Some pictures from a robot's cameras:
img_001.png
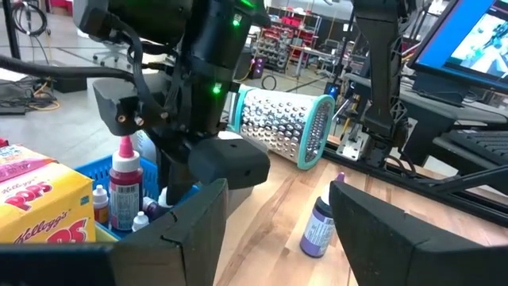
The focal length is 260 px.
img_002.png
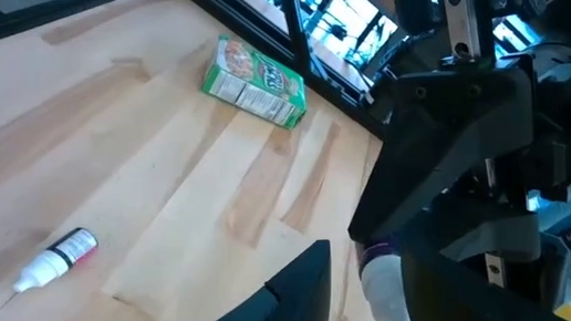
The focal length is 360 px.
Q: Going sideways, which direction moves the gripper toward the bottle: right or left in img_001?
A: left
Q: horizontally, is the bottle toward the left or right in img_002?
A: right
